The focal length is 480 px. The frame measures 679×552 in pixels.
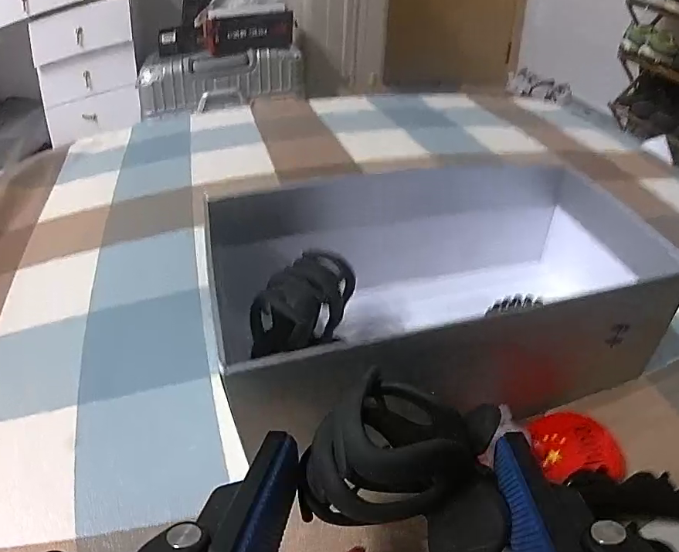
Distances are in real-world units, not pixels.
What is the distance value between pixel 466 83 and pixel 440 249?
227.7cm

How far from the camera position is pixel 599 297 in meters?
0.143

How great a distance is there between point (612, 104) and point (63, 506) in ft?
6.096

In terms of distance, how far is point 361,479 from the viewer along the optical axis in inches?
3.48

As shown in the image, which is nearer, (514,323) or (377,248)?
(514,323)

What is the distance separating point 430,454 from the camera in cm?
9.0

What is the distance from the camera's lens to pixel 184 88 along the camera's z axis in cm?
121.1

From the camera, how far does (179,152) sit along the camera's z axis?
0.397 metres

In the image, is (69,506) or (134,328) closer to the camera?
(69,506)

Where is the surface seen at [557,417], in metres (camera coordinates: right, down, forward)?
(0.086, 0.055, 0.169)

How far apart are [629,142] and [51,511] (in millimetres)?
613

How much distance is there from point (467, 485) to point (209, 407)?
119 mm

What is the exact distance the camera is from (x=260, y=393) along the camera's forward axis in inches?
4.82

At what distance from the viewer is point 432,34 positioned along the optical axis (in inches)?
78.98

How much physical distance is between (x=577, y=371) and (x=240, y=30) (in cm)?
130.4

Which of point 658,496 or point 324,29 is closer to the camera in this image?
point 658,496

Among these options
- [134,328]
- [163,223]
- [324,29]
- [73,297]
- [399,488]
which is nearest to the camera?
[399,488]

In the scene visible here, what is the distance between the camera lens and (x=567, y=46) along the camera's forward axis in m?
1.826

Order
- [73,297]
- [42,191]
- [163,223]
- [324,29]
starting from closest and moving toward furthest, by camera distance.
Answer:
1. [73,297]
2. [163,223]
3. [42,191]
4. [324,29]

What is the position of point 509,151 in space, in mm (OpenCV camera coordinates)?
(152, -117, 406)

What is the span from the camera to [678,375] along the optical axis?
192 millimetres

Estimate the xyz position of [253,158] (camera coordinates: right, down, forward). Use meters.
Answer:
(-0.071, -0.096, 0.379)

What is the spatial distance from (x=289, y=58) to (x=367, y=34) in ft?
1.209
